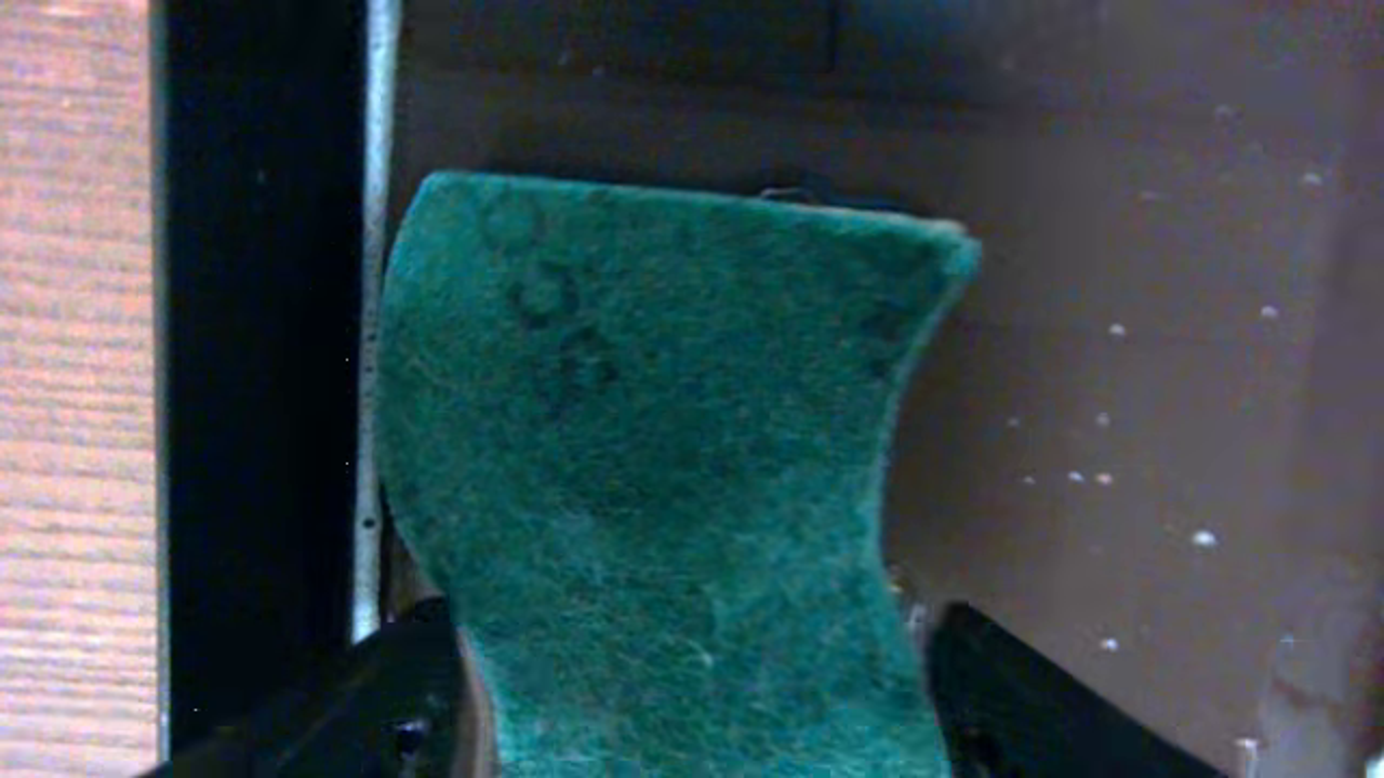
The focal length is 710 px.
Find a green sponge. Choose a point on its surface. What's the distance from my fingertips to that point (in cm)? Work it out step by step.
Where the fingertips would meet: at (689, 639), depth ≈ 9.5 cm
Green sponge: at (647, 476), depth ≈ 8.6 cm
Forward = object depth - fingertip depth = 8.6 - 9.5 = -0.9 cm
Right of the fingertips ≈ -0.5 cm
Down from the fingertips ≈ -2.3 cm
Straight-line distance = √(forward² + right² + down²) = √((-0.9)² + (-0.5)² + (-2.3)²) = 2.5 cm
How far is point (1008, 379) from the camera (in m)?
0.115
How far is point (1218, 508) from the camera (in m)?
0.119
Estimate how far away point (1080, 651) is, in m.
0.121
